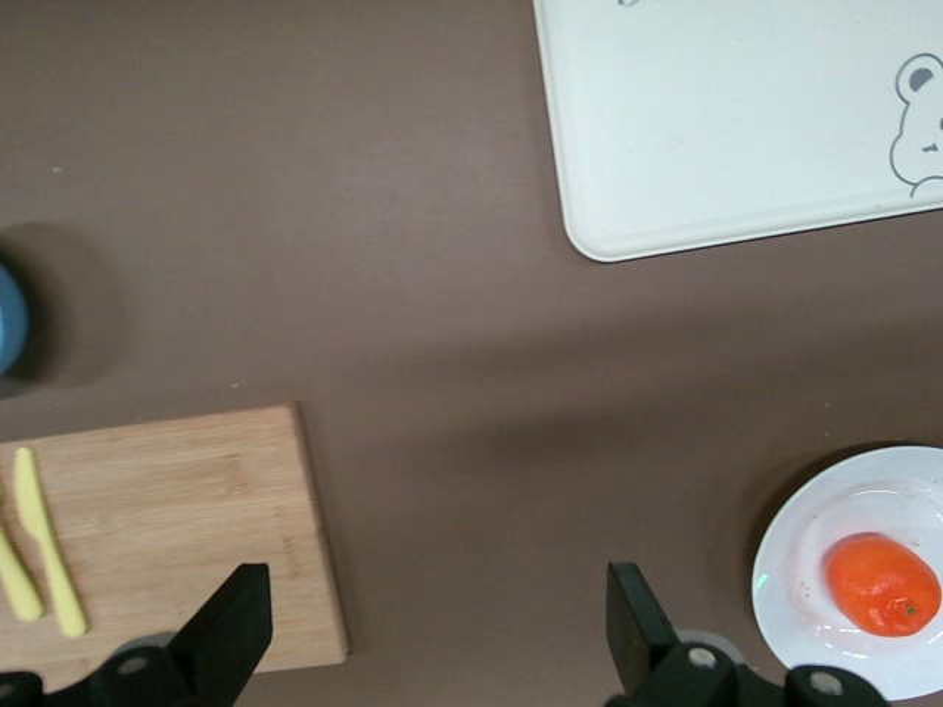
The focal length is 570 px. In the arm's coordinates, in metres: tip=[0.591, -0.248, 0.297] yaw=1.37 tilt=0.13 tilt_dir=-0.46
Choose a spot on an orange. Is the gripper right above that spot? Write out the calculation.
Orange: pixel (880, 582)
Where the gripper would land: (476, 355)
Offset right in the image ≈ 0.307 m
Offset up in the image ≈ -0.167 m
Image right, in the arm's axes = (cos(yaw), sin(yaw)) = (cos(1.37), sin(1.37)) = (0.199, 0.980)
Image up, in the arm's axes = (-sin(yaw), cos(yaw)) = (-0.980, 0.199)
Move = offset right × image right + offset up × image up = 0.307 × (0.199, 0.980) + (-0.167) × (-0.980, 0.199) = (0.225, 0.268) m
New position = tip + move = (0.591, -0.248) + (0.225, 0.268) = (0.816, 0.020) m
Length of the move = √(0.225² + 0.268²) = 0.350 m
Lined up (within 0.02 m)? 0.350 ≥ 0.02, so no
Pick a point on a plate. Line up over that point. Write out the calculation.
Plate: pixel (824, 516)
Where the gripper would land: (476, 355)
Offset right in the image ≈ 0.287 m
Offset up in the image ≈ -0.137 m
Image right, in the arm's axes = (cos(yaw), sin(yaw)) = (cos(1.37), sin(1.37)) = (0.199, 0.980)
Image up, in the arm's axes = (-sin(yaw), cos(yaw)) = (-0.980, 0.199)
Move = offset right × image right + offset up × image up = 0.287 × (0.199, 0.980) + (-0.137) × (-0.980, 0.199) = (0.191, 0.254) m
New position = tip + move = (0.591, -0.248) + (0.191, 0.254) = (0.782, 0.006) m
Length of the move = √(0.191² + 0.254²) = 0.318 m
Lined up before the move (within 0.02 m)? 0.318 ≥ 0.02, so no
